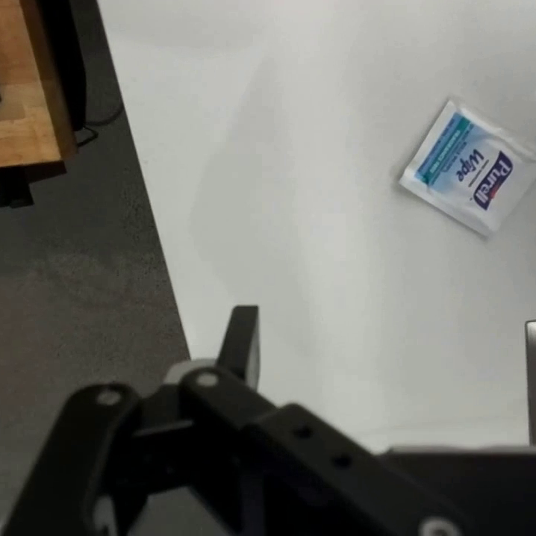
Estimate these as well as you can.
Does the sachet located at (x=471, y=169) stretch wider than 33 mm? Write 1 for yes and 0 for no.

1

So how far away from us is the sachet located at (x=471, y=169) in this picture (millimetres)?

279

